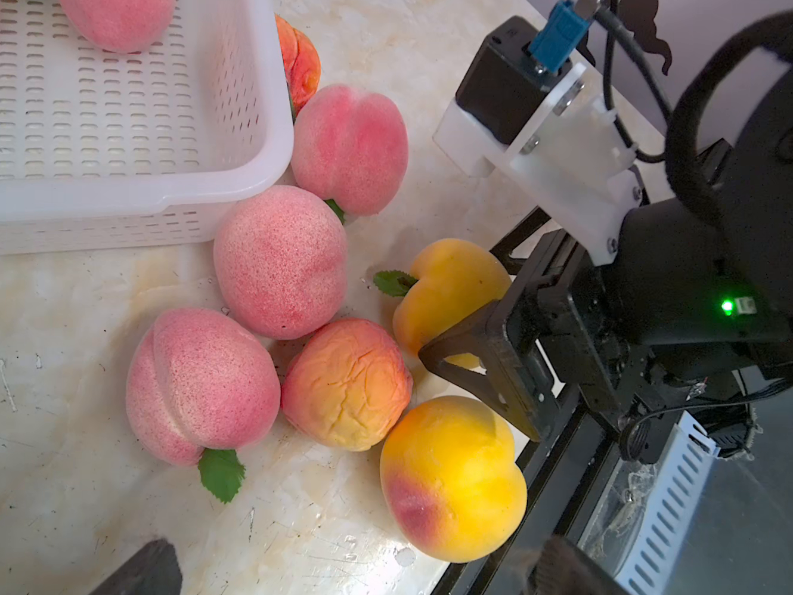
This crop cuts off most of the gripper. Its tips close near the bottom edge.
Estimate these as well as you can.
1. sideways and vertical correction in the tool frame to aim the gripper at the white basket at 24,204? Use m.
Left by 0.125 m and up by 0.062 m.
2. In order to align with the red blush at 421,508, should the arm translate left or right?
Right.
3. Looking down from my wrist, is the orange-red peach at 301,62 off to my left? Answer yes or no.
Yes.
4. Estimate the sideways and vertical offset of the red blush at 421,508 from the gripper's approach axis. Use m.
Right by 0.035 m and down by 0.076 m.
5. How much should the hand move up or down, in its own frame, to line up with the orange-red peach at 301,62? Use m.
Up by 0.123 m.
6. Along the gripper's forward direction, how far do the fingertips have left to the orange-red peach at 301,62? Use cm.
27.0 cm.
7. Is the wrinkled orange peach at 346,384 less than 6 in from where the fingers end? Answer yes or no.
Yes.
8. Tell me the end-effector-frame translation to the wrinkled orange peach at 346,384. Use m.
Left by 0.004 m, down by 0.024 m and forward by 0.111 m.
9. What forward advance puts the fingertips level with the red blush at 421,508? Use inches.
3.2 in.
